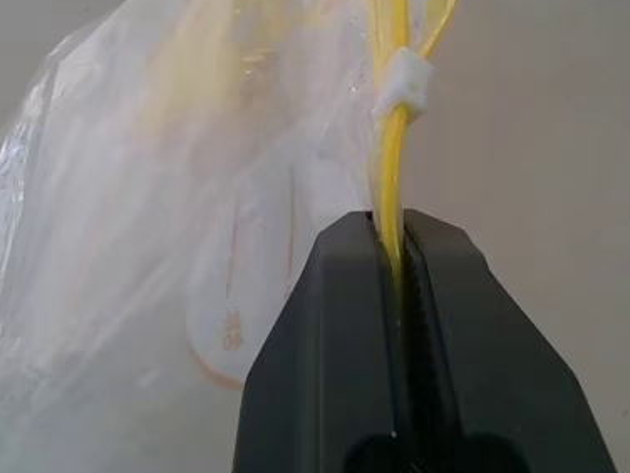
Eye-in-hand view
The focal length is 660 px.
The z-distance from the camera to the spot at column 27, row 187 is 21.9 cm.
Of the spot at column 558, row 395 and the spot at column 268, row 17, the camera is closer to the spot at column 558, row 395.
As the crow flies, the spot at column 397, row 148 to the spot at column 27, row 187 is 16.8 cm.
